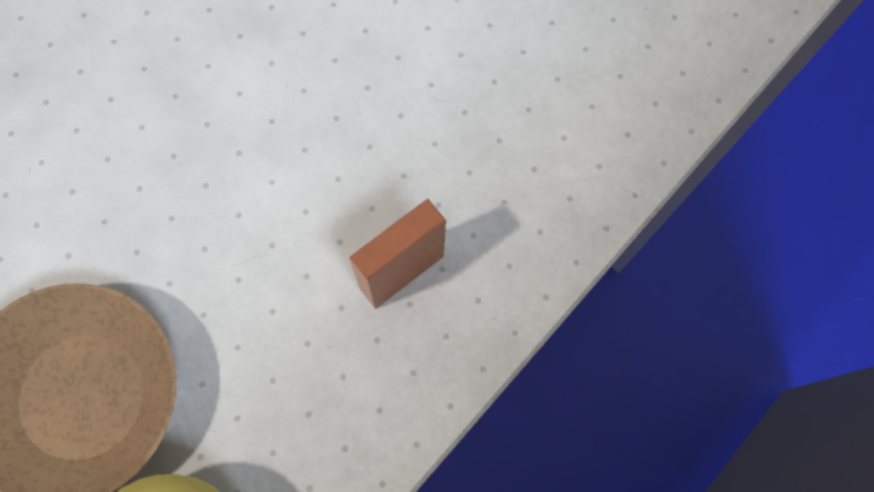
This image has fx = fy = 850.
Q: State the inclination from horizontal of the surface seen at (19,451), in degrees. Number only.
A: 44
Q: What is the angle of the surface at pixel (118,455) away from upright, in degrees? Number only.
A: 46
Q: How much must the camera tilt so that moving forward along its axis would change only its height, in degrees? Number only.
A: 16
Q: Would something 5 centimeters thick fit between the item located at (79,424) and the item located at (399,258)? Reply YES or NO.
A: YES.
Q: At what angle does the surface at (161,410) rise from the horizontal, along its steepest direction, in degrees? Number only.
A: 46
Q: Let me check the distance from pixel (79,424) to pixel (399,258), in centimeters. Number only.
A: 17
